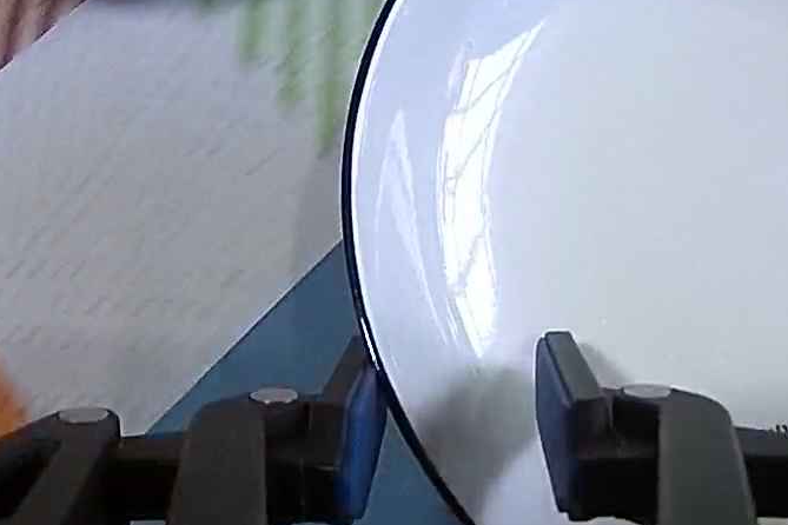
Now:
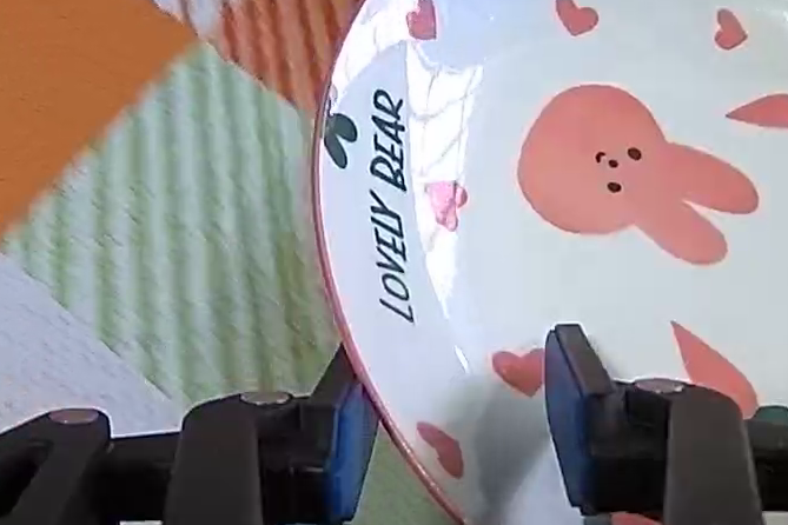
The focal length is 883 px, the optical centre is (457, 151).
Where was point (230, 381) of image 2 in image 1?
hidden
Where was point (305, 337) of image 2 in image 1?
hidden
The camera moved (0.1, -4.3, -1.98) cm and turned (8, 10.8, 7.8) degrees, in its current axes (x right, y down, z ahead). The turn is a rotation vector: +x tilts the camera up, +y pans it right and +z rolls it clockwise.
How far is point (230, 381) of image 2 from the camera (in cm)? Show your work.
Same point in image 1: hidden, so can't triangulate
Depth ≈ 28.5 cm
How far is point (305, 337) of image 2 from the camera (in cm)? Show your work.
Same point in image 1: hidden, so can't triangulate
Depth ≈ 30.2 cm
